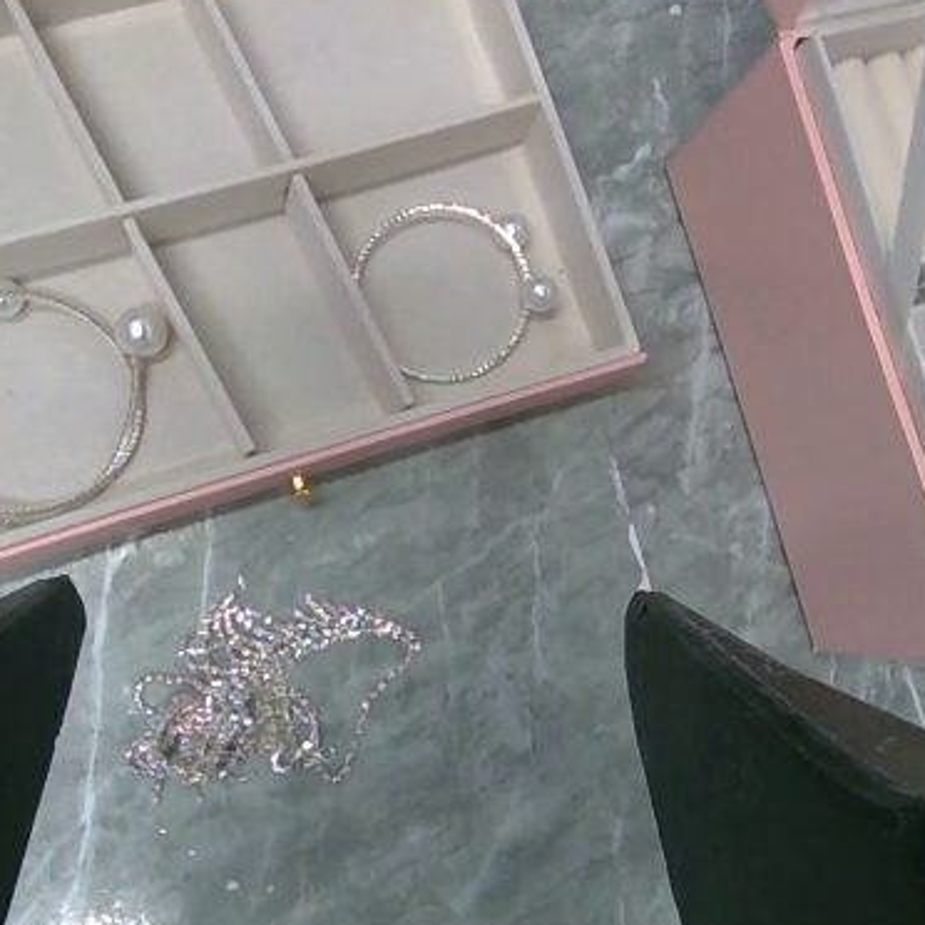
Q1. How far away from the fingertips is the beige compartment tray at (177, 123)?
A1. roughly 21.7 cm

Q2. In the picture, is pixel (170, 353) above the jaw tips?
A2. yes

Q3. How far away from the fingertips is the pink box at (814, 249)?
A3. roughly 18.2 cm

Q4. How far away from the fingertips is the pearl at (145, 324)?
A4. roughly 17.0 cm

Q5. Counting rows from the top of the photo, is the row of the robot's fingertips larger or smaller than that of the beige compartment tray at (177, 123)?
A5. larger

